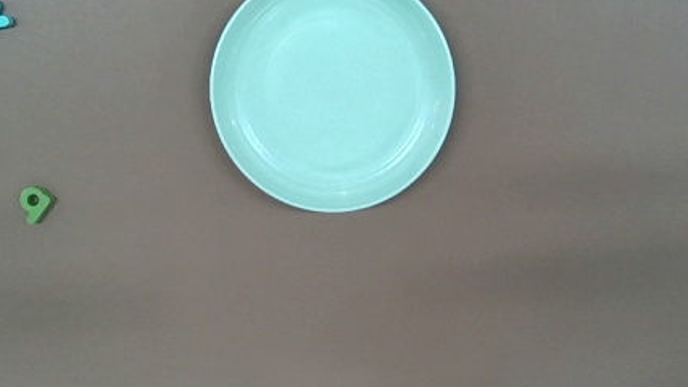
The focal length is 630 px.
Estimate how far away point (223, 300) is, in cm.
58.5
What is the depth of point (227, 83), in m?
0.514
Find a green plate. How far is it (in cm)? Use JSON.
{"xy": [332, 91], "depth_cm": 52.6}
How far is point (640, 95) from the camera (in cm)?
52.8
